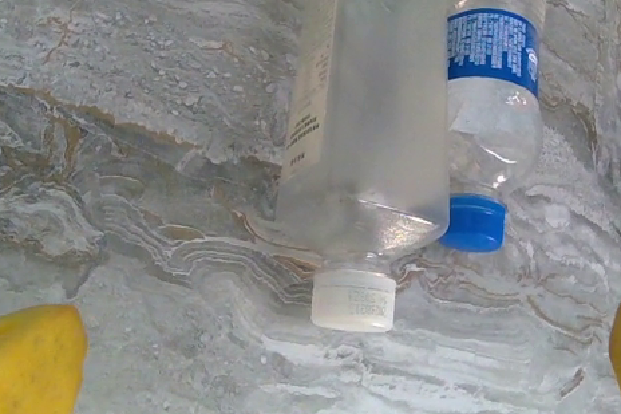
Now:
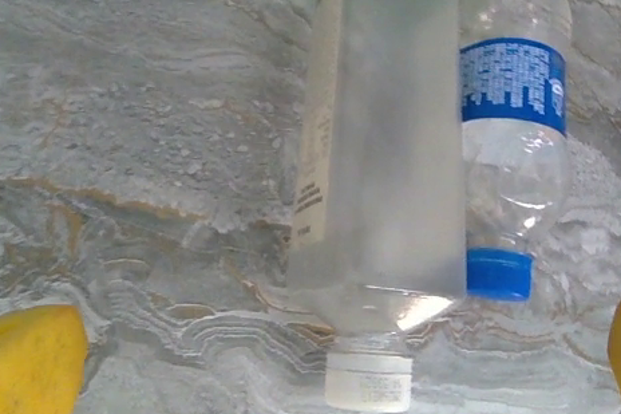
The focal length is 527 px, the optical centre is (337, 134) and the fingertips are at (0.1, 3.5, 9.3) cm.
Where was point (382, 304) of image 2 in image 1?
[372, 223]
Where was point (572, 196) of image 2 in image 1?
[537, 172]
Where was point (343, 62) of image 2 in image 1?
[342, 6]
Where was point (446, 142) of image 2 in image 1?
[434, 88]
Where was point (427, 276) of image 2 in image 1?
[415, 201]
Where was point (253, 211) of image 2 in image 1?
[245, 147]
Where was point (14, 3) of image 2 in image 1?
out of view
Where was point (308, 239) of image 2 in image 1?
[302, 164]
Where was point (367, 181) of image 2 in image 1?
[362, 111]
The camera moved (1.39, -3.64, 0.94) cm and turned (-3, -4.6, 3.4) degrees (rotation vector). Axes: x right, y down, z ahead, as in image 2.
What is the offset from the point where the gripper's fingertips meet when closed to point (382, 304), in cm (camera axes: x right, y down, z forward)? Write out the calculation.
Match in image 1: (372, 223)
Lens distortion: small
With the camera's turn undone = (372, 223) rotated by (3, 4.6, -3.4) degrees = (419, 192)
Parallax in y = 192 - 304 = -112 px
Pixels from centre = 192 - 134 = 58 px
Depth = (focal length · move down - pixels from centre · move ahead) / parallax = (527 · (-3.64) - 58 · 0.94) / (-112) = (-1918.28 - 54.52) / (-112) = -1972.8 / (-112) = 17.6 cm
Right of the camera = (x - centre x) · depth / focal length = (382 - 337) · 17.6 / 527 = 1.5 cm
Down from the camera = (y - centre y) · depth / focal length = (304 - 134) · 17.6 / 527 = 5.7 cm
Offset = (right, down, depth) - fingertips = (1.5, 5.7, 17.6) - (0.1, 3.5, 9.3) = (1.4, 2.2, 8.3) cm
Would the fingertips close on that exact spot? no
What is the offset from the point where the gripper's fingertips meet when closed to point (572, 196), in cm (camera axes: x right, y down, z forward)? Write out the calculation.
Match in image 1: (537, 172)
Lens distortion: small
With the camera's turn undone = (537, 172) rotated by (3, 4.6, -3.4) degrees = (588, 132)
Parallax in y = 132 - 196 = -64 px
Pixels from centre = 132 - 134 = -2 px
Depth = (focal length · move down - pixels from centre · move ahead) / parallax = (527 · (-3.64) - (-2) · 0.94) / (-64) = (-1918.28 - (-1.88)) / (-64) = -1916.4 / (-64) = 29.9 cm
Right of the camera = (x - centre x) · depth / focal length = (572 - 337) · 29.9 / 527 = 13.3 cm
Down from the camera = (y - centre y) · depth / focal length = (196 - 134) · 29.9 / 527 = 3.5 cm
Offset = (right, down, depth) - fingertips = (13.3, 3.5, 29.9) - (0.1, 3.5, 9.3) = (13.2, 0.0, 20.6) cm
Would the fingertips close on that exact spot? no
